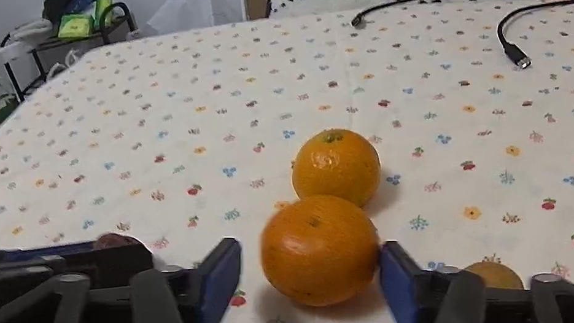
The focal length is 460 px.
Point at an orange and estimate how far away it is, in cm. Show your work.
Position in the image: (321, 242)
Opposite edges: (318, 195), (322, 305)
Size in the image = √((322 - 318)² + (305 - 195)²) = 110 px
Real size ≈ 4.0 cm
Depth = focal length × real size / size in the image = 460 × 4.0 / 110 = 16.7 cm
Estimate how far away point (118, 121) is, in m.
0.326
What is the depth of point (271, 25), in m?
0.439
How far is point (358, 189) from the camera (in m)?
0.196
